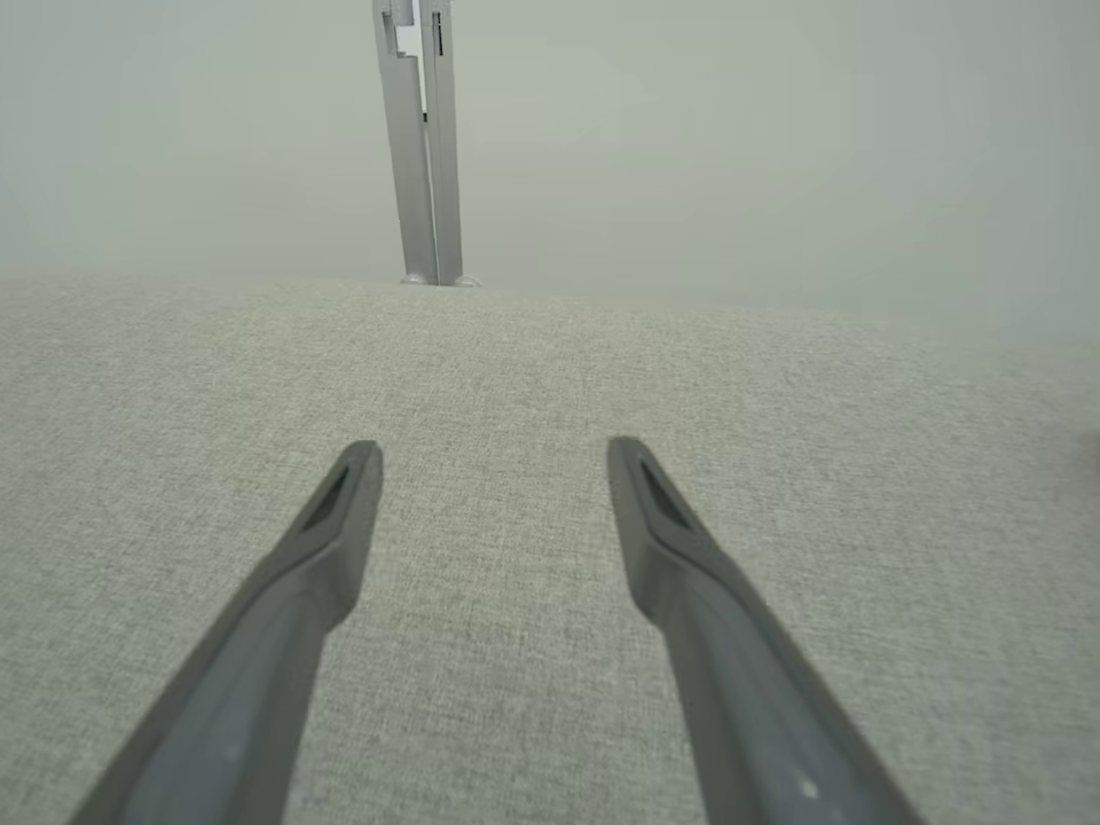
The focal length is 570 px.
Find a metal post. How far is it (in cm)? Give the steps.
Pixel: (413, 140)
Edge pixels: (388, 145), (457, 140)
Apparent size = √((457 - 388)² + (145 - 140)²) = 69 px
Physical size ≈ 7.5 cm
Distance = focal length · physical size / apparent size = 570 · 7.5 / 69 = 62.0 cm
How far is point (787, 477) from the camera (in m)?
0.203
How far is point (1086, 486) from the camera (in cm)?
19.8
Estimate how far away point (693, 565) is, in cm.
7.7
